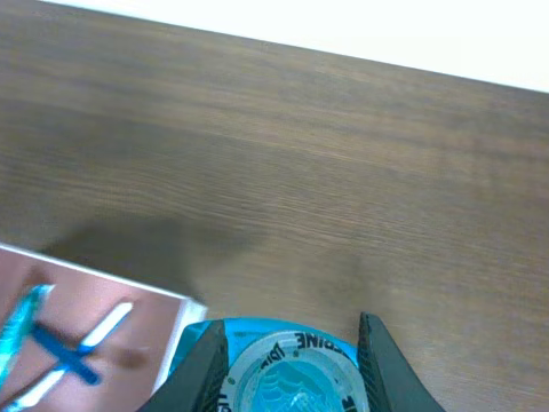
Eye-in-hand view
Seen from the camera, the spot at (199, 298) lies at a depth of 369 millimetres.
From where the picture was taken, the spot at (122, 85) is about 449 millimetres away.
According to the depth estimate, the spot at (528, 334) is 370 millimetres from the camera.
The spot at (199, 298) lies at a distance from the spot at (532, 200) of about 385 millimetres.
